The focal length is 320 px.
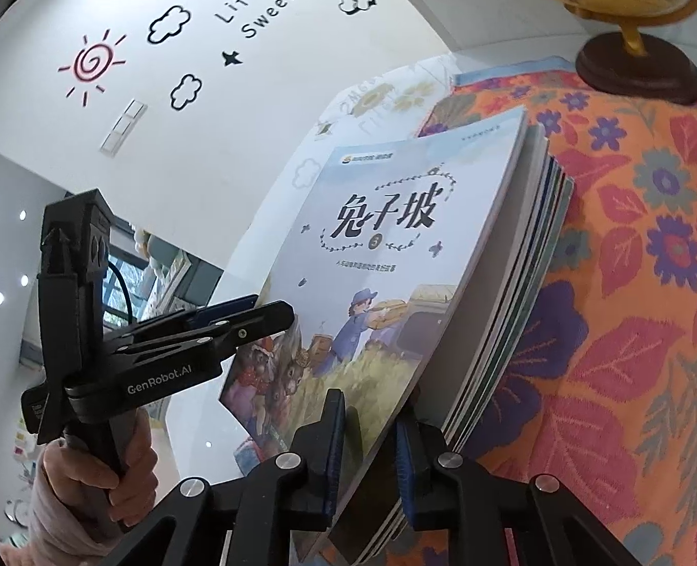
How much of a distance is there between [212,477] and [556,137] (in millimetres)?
470

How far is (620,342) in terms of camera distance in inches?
4.03

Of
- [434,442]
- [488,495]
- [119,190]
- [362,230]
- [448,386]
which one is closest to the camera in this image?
[488,495]

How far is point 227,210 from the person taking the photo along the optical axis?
1.27 meters

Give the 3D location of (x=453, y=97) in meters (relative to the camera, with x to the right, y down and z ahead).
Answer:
(0.106, -0.200, 0.279)

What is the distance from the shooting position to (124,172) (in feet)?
3.23

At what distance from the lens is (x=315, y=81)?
4.427 ft

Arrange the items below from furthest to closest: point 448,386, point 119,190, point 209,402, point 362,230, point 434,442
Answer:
point 119,190 > point 209,402 > point 362,230 > point 448,386 > point 434,442

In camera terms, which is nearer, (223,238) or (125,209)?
(125,209)

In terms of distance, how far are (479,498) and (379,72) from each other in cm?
197.5

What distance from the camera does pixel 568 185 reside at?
0.472 ft

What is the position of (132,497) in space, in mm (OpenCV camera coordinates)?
(-146, 134, 134)

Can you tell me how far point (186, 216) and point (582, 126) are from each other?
133.1 centimetres

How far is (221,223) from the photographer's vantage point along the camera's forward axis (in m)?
1.27

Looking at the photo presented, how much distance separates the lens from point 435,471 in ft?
0.23

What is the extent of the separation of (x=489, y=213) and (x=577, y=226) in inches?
2.97

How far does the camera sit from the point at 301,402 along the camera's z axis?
0.15 metres

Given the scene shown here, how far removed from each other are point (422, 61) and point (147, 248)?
1.60m

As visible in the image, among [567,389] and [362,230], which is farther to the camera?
[362,230]

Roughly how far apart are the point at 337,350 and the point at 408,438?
7.0 cm

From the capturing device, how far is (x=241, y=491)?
6.5 cm

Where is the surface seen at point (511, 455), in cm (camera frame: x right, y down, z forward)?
(7.6, 7.9, 11.7)

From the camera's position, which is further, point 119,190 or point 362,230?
point 119,190
